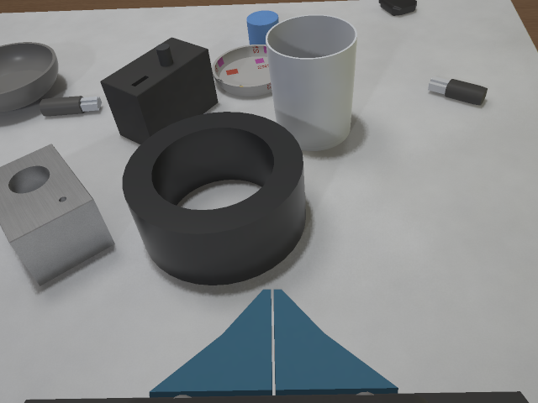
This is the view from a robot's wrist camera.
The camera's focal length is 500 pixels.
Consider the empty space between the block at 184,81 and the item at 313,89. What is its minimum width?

6.2 cm

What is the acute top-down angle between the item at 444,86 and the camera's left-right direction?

34 degrees

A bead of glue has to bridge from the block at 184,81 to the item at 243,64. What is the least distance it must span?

1.1 cm

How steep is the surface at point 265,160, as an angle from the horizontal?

90 degrees

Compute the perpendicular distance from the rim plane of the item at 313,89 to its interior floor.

7.8 cm

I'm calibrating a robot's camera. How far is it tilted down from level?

45 degrees

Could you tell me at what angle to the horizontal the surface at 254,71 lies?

0 degrees

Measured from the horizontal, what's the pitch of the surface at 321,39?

89 degrees

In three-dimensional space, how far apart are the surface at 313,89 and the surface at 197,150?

9.0 cm

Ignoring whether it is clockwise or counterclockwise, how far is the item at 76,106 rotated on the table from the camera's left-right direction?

1 degree

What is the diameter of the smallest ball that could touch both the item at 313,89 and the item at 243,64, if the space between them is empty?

3.1 cm

